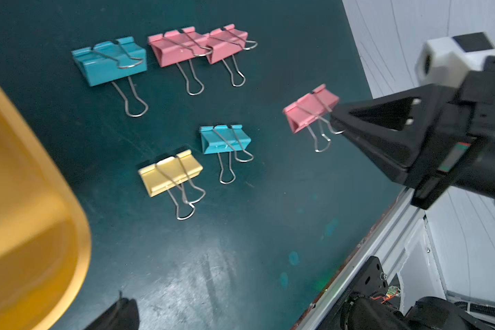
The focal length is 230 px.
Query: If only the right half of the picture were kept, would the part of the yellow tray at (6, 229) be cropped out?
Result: Yes.
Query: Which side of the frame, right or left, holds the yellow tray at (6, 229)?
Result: Left.
